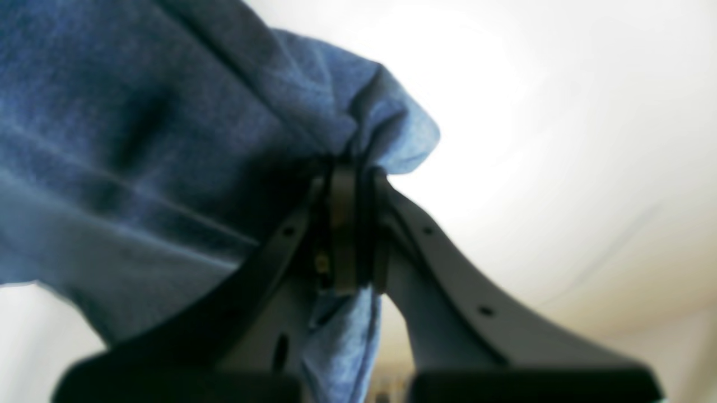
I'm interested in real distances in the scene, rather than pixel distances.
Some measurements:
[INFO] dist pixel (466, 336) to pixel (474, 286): 0.012 m
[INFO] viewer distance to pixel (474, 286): 0.064 m
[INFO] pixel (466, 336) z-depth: 0.055 m
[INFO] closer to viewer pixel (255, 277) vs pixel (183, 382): pixel (183, 382)
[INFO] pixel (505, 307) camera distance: 0.059 m
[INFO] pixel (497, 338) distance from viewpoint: 0.051 m
